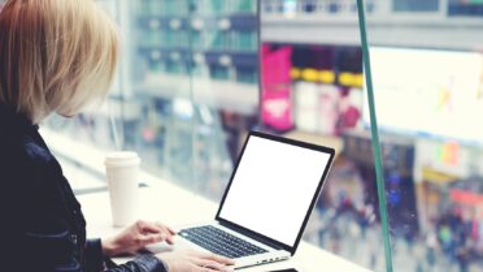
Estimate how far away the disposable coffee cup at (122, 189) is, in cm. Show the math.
Edges: (122, 151), (122, 227)
Real size ≈ 21.7 cm
Size in the image = 227 - 151 = 76 px
Focal length ≈ 740 px
Distance = focal length · real size / size in the image = 740 · 21.7 / 76 = 211.3 cm
